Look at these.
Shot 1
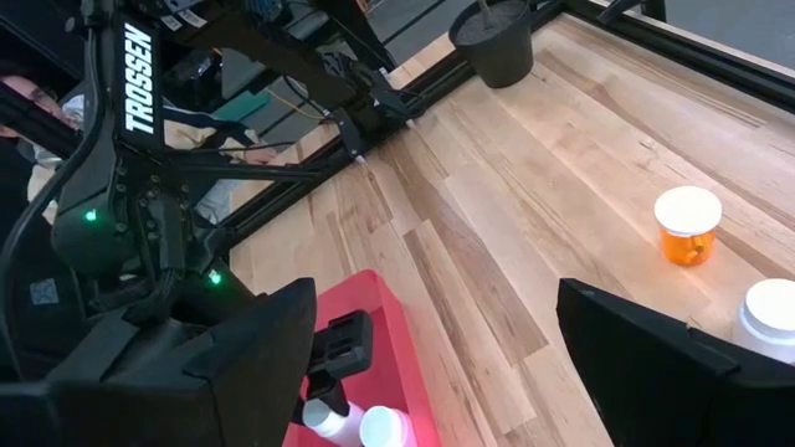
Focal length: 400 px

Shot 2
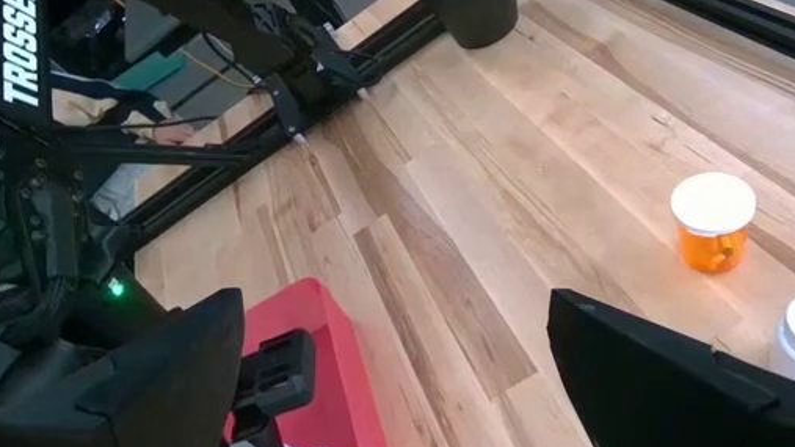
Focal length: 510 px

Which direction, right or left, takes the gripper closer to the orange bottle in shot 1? Right
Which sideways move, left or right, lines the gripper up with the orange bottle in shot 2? Right
